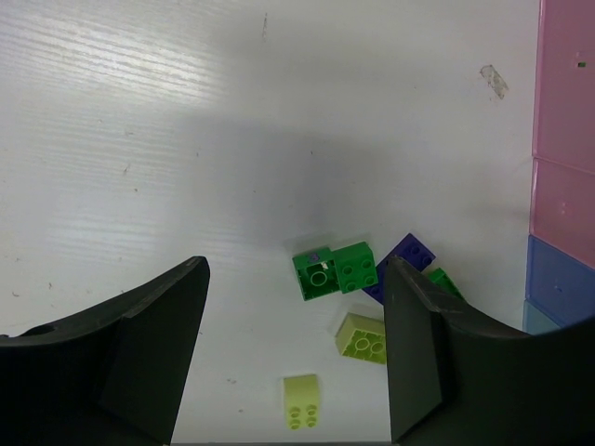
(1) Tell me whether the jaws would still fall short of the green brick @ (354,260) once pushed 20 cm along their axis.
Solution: No
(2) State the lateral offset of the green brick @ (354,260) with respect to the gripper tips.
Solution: Right by 5.1 cm
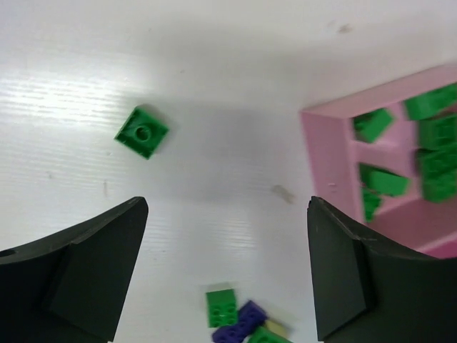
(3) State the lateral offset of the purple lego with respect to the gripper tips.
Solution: Right by 3.3 cm
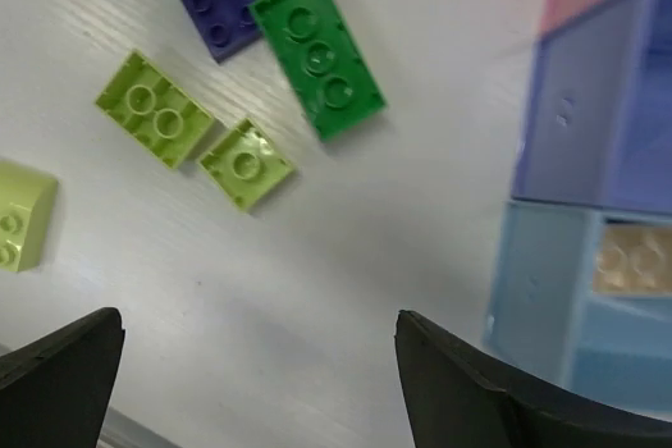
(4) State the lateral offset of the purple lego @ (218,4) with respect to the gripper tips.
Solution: Left by 2.1 cm
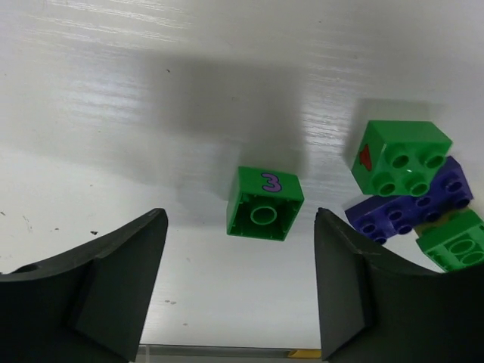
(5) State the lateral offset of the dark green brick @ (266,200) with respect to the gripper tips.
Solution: Right by 1.8 cm
